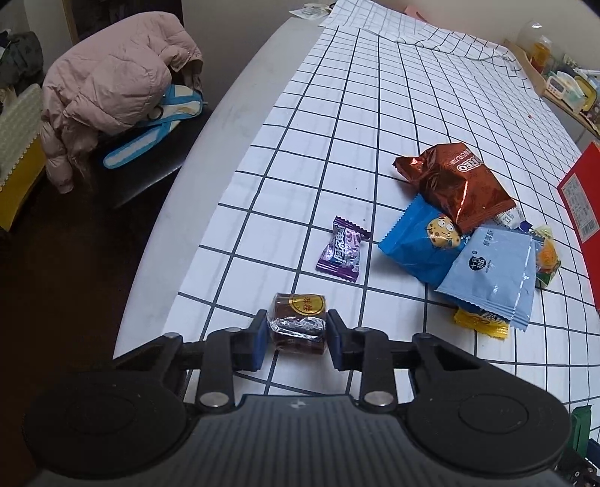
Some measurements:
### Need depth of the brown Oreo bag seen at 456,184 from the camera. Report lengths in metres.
0.184 metres

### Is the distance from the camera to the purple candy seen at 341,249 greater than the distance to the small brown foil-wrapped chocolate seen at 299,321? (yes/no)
Yes

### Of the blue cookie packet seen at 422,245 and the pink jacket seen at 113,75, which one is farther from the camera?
The pink jacket

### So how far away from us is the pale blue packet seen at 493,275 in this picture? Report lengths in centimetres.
13.6 centimetres

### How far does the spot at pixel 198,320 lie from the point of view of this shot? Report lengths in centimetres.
16.9 centimetres

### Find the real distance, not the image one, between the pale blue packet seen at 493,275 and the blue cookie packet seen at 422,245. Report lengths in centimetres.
5.4 centimetres

